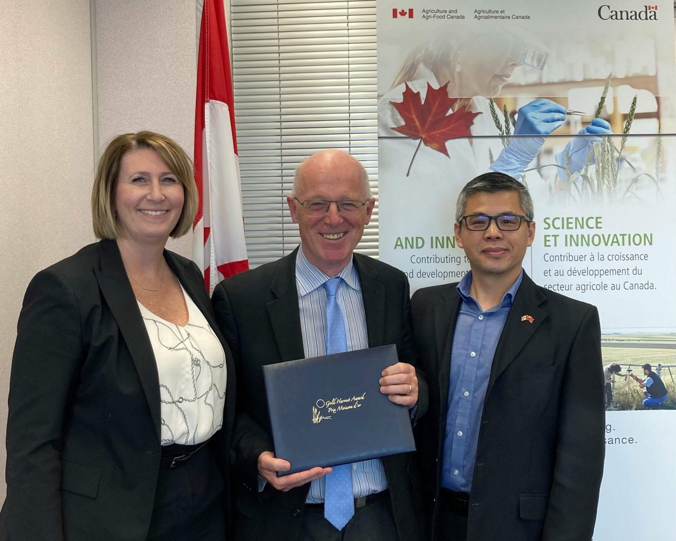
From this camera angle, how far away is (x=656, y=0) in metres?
2.88

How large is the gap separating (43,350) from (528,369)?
154 cm

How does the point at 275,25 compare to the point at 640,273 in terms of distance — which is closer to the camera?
the point at 640,273

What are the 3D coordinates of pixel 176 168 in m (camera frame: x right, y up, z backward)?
(-0.53, 0.34, -1.99)

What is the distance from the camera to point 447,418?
7.30 feet

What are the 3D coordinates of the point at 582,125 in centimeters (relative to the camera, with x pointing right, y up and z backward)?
(116, 68, -287)

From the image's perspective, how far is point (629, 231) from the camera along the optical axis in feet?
9.50

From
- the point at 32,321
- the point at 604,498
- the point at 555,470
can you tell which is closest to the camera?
the point at 32,321

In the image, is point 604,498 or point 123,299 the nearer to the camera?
point 123,299

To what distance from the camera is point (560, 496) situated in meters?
2.06

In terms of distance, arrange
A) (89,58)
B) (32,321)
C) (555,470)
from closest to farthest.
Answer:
1. (32,321)
2. (555,470)
3. (89,58)

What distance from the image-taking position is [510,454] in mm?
2109

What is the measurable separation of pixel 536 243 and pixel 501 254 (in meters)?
0.75

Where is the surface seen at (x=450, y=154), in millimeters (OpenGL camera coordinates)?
(542, 556, -2914)

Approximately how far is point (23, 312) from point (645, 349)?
2.62 meters

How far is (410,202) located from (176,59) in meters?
1.65

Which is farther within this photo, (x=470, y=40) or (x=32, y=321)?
(x=470, y=40)

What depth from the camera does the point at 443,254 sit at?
2.94 meters

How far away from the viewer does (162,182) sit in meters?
1.98

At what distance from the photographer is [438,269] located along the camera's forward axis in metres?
2.94

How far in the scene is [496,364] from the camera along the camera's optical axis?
2.13 metres

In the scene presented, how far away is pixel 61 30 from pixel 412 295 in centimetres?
218

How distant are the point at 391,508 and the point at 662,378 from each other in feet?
5.23
